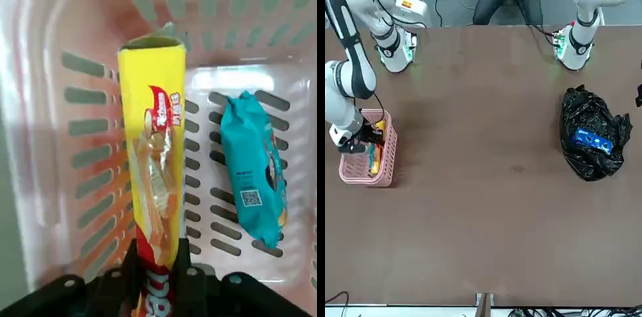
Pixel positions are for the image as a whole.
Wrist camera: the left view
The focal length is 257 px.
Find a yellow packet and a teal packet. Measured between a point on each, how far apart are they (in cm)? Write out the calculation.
Yellow packet: pixel (154, 172), depth ≈ 12.3 cm
Teal packet: pixel (256, 176), depth ≈ 19.8 cm
Difference in the image plane ≈ 7.3 cm
Depth difference = 19.8 - 12.3 = 7.5 cm
Distance = √(difference in the image plane² + depth difference²) = √(7.3² + 7.5²) = 10.5 cm
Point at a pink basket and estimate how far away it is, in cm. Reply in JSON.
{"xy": [23, 165], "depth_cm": 10.4}
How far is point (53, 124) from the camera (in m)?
0.113
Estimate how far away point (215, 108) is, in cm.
23.8
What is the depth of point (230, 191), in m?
0.251
